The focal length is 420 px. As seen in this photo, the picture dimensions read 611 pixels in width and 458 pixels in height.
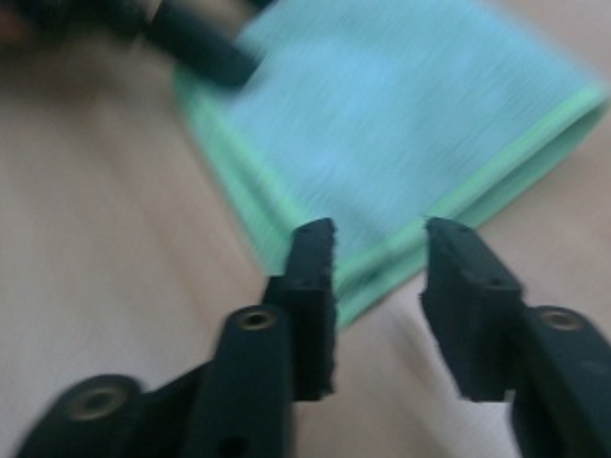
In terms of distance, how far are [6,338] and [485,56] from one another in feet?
0.666

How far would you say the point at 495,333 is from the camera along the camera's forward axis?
72mm

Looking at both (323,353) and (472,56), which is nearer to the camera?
(323,353)

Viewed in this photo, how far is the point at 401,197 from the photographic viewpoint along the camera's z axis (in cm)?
14.5

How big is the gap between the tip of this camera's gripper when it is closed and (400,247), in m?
0.027

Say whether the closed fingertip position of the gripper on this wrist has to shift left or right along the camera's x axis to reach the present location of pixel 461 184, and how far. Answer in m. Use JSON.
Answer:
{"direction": "right", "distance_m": 0.035}

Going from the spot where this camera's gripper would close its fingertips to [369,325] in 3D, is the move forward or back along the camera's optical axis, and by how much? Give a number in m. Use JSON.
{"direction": "forward", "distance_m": 0.024}

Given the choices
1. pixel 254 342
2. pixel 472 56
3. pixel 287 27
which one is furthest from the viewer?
pixel 287 27

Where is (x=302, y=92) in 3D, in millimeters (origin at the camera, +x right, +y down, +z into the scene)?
(-1, -57, 173)

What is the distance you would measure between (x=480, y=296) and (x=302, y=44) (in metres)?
0.149

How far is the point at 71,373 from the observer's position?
14.5 cm

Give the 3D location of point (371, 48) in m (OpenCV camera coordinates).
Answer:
(0.028, -0.077, 0.174)

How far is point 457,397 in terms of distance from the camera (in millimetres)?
121

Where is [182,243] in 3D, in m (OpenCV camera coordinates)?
(-0.046, 0.005, 0.161)

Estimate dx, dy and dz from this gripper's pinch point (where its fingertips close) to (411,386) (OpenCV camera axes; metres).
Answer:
(0.013, 0.042, 0.013)

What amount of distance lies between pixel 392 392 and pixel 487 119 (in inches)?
3.98

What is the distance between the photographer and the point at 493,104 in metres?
0.147

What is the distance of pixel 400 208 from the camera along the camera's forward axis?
14.3cm

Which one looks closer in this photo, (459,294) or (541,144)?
(459,294)

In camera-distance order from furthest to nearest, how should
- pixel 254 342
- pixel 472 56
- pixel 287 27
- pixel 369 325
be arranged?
pixel 287 27 → pixel 472 56 → pixel 369 325 → pixel 254 342

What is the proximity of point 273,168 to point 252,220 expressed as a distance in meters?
0.021

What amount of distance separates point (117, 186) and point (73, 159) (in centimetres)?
2.9

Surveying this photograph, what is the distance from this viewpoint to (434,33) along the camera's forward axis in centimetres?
16.5

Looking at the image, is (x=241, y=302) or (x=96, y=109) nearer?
(x=241, y=302)

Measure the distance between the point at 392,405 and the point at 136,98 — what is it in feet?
0.577

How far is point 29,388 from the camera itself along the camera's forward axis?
0.145m

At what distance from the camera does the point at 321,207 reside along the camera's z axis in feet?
0.493
